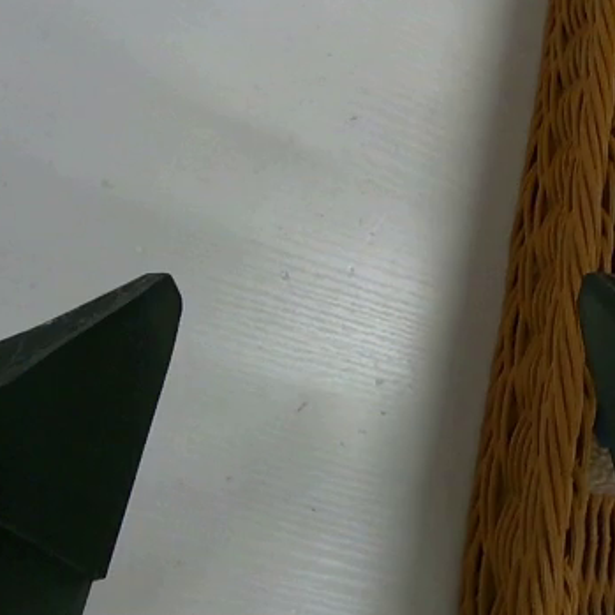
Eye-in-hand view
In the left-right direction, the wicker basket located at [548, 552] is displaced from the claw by forty-seven millimetres right.
